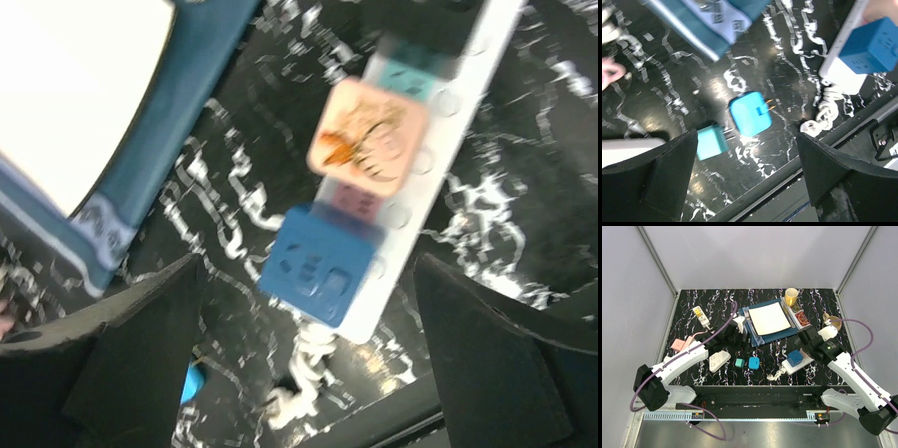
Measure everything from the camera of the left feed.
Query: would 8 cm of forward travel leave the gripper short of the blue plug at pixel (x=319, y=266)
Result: No.
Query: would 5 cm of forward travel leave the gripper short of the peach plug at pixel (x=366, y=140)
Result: Yes.
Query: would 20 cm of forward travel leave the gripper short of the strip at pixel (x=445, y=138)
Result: No.
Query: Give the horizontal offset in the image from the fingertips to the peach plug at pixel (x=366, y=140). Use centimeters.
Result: Right by 3.2 cm.
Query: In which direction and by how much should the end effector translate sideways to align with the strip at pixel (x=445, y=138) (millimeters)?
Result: Right by 91 mm.
